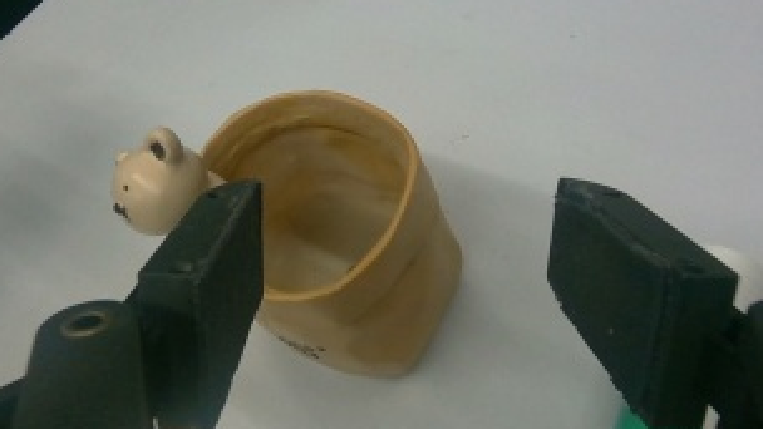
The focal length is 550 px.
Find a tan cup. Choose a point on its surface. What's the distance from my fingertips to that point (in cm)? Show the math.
Where the fingertips would meet: at (401, 226), depth ~ 11.2 cm
Tan cup: at (365, 287), depth ~ 13.7 cm
Ahead = object depth - fingertip depth = 13.7 - 11.2 = 2.5 cm
Right of the fingertips ~ -0.7 cm
Down from the fingertips ~ 1.7 cm
Distance = sqrt(ahead**2 + right**2 + down**2) = sqrt(2.5**2 + (-0.7)**2 + 1.7**2) = 3.1 cm
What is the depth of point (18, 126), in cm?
36.8
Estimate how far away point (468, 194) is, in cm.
22.3
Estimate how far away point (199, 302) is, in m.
0.068
